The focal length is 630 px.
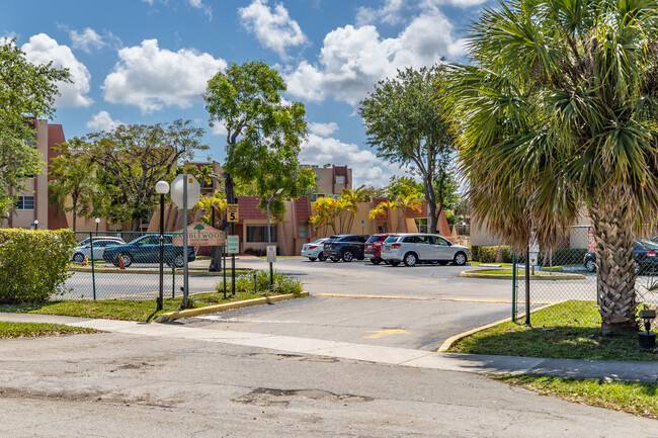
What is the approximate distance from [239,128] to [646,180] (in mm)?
22181

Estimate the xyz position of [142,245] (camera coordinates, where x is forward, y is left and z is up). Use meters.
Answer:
(23.41, 6.98, -0.98)

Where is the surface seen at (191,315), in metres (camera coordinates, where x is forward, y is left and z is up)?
(14.34, 3.14, -2.20)

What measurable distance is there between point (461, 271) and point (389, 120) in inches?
688

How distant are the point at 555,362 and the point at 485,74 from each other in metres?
5.06

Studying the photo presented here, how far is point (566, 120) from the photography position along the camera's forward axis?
365 inches

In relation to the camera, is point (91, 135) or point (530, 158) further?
point (91, 135)

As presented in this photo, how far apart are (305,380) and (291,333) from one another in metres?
4.11

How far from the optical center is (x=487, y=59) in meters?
10.7

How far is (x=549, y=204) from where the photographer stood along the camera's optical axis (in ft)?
32.0

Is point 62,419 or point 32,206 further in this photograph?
point 32,206

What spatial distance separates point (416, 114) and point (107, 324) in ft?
107

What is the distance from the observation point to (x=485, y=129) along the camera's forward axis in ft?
34.1

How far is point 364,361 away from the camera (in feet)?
30.9

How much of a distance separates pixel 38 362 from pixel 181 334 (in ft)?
10.9

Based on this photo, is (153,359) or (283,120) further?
(283,120)

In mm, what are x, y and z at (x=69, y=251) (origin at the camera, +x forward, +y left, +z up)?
(15766, 6537, -815)

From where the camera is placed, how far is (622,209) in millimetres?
10047

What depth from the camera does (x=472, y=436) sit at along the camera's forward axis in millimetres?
5621

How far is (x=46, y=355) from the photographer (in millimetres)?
9523

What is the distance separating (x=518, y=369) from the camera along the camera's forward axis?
8641mm

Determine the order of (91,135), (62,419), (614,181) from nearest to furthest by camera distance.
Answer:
(62,419) → (614,181) → (91,135)

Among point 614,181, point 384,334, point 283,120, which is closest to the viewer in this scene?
point 614,181
